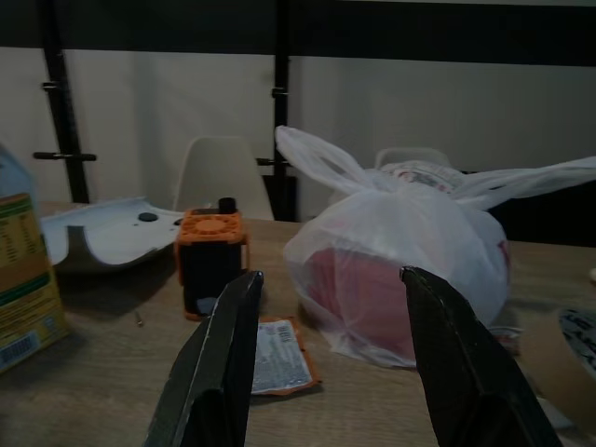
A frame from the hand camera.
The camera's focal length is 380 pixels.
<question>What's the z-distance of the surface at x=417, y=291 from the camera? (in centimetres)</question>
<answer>9.8 centimetres.</answer>
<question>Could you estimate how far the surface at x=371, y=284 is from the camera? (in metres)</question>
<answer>0.295 metres.</answer>
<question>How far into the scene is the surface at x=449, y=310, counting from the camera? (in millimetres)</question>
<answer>82 millimetres.</answer>
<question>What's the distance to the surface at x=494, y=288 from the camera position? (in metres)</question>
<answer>0.299 metres.</answer>
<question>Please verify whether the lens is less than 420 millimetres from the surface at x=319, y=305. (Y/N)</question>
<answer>Y.</answer>
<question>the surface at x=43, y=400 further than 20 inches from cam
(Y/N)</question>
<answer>N.</answer>
